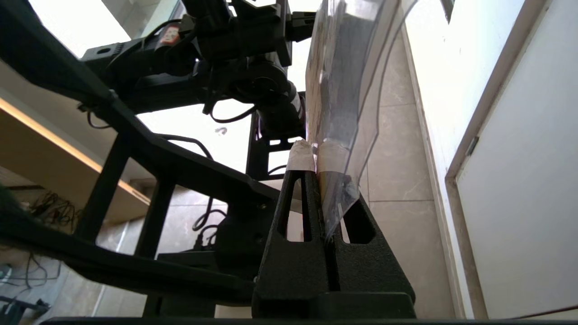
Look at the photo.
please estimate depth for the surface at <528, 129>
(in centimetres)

65.6

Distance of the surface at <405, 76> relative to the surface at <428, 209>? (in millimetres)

890

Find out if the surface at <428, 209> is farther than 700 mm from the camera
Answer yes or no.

Yes

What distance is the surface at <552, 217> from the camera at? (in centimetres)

58.7

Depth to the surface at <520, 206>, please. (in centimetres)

70.0

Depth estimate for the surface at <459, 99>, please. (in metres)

1.014

